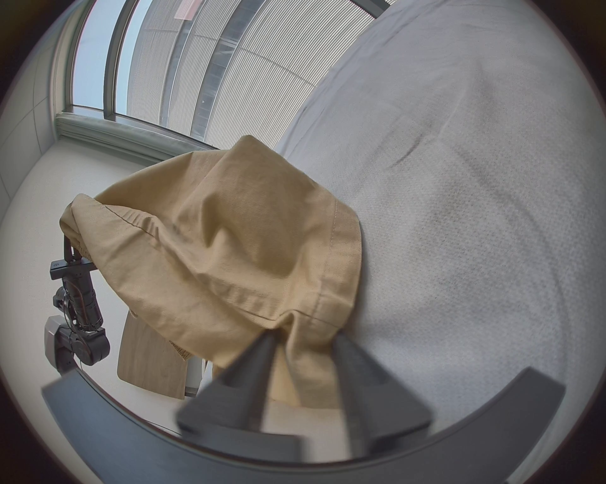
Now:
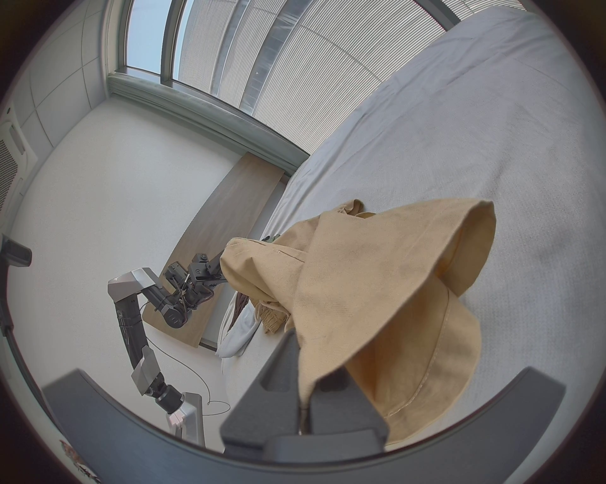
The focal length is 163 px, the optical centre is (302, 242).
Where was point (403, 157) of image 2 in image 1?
[351, 113]
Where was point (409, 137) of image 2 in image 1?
[353, 96]
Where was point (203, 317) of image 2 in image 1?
[181, 365]
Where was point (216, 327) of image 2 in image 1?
[198, 372]
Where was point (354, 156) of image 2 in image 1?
[298, 144]
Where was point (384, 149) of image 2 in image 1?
[328, 121]
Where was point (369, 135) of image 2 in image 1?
[311, 120]
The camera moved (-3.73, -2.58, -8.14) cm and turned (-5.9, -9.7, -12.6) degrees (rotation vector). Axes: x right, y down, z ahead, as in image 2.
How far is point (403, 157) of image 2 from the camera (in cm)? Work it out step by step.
Same point in image 1: (351, 113)
Lens distortion: too large to triangulate
Depth ≈ 22.6 cm
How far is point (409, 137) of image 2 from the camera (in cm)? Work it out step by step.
Same point in image 1: (353, 96)
Lens distortion: too large to triangulate
Depth ≈ 23.1 cm
